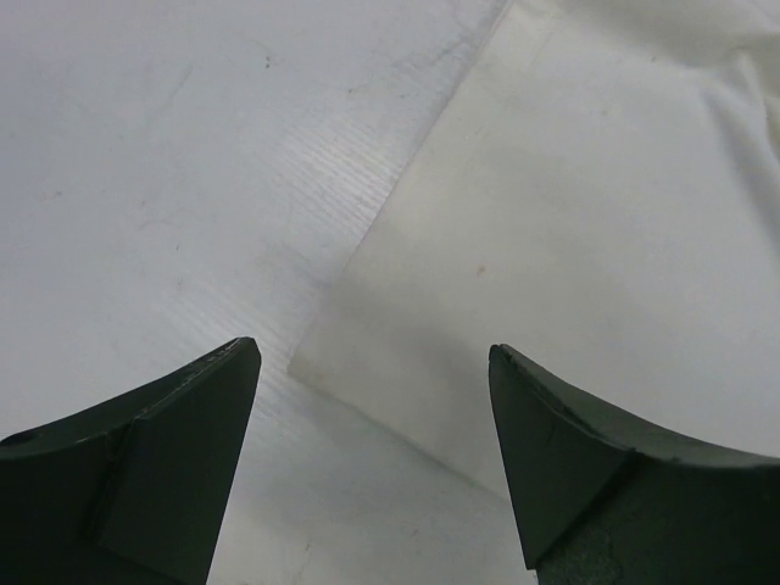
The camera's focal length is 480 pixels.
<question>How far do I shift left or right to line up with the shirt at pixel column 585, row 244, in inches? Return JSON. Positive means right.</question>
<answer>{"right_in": 3.5}</answer>
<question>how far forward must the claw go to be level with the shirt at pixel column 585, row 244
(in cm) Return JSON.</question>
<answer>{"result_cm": 6.9}</answer>
